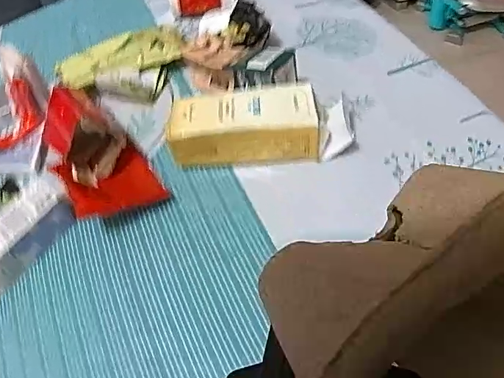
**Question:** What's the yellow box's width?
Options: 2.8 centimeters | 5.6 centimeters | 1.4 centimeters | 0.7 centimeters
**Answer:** 5.6 centimeters

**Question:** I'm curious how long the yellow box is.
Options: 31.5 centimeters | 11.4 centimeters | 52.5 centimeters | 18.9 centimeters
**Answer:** 11.4 centimeters

